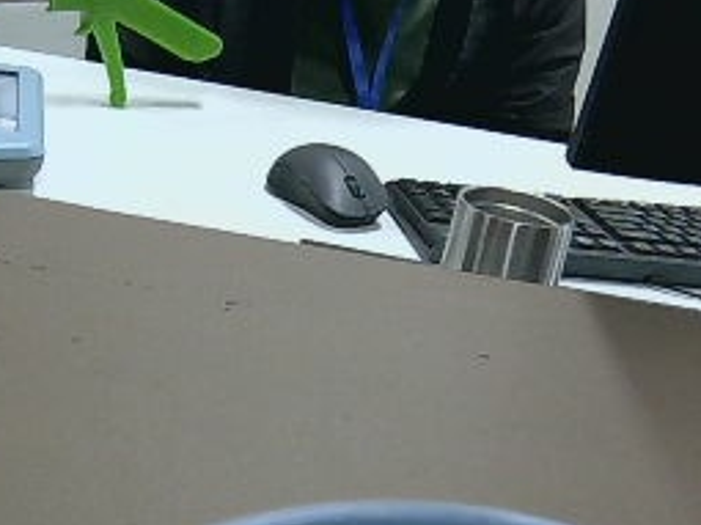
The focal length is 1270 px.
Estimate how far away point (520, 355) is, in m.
0.497
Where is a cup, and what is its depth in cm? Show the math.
Location: (504, 232)
Endpoints: (453, 223), (566, 246)
Size in pixels = √((566 − 453)² + (246 − 223)²) = 115 px
Real size ≈ 5.4 cm
Distance = focal length × real size ÷ size in pixels = 1270 × 5.4 ÷ 115 = 59.6 cm
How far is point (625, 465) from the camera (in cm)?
42.8
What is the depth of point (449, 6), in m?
1.363
